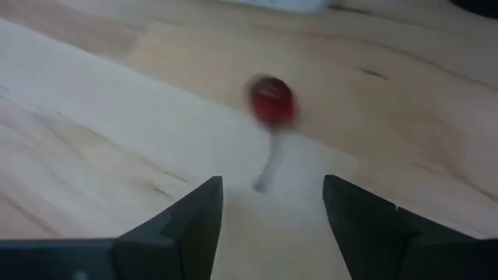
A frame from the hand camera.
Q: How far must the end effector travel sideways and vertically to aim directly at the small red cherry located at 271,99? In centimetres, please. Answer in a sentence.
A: To line the gripper up with the small red cherry located at 271,99, it should move 0.1 cm to the left and 3.3 cm up.
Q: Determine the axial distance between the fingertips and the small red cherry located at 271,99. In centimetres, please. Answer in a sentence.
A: Looking down the gripper's axis, the fingertips are behind the small red cherry located at 271,99 by 2.2 cm.
